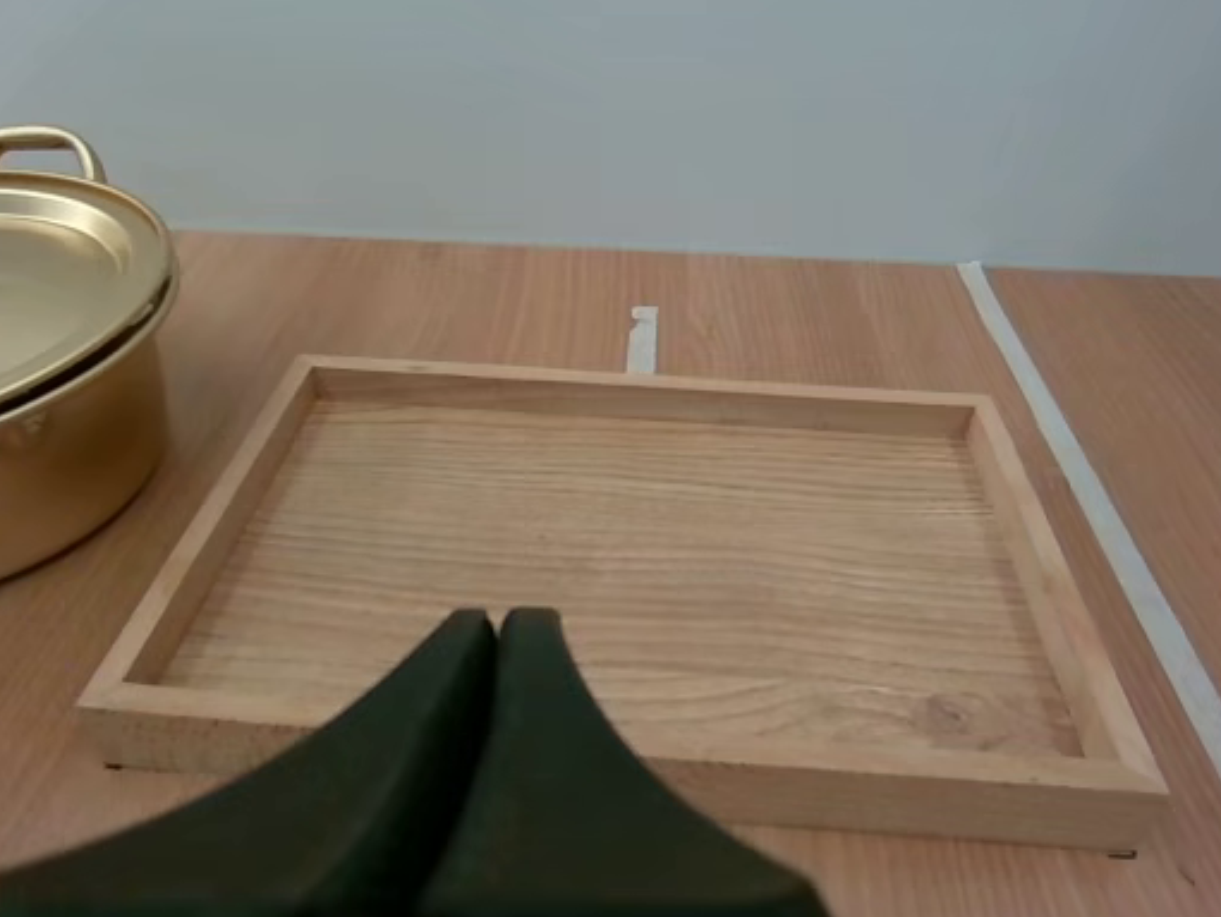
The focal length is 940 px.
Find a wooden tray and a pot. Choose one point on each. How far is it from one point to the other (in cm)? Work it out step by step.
Wooden tray: at (810, 583), depth ≈ 28.5 cm
Pot: at (3, 295), depth ≈ 28.8 cm
Gap in the image plane ≈ 26.6 cm
Depth gap = 28.8 − 28.5 = 0.3 cm
Distance = √(gap in the image plane² + depth gap²) = √(26.6² + 0.3²) = 26.6 cm
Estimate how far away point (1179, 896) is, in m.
0.217
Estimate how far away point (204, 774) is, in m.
0.238
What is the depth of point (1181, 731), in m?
0.253
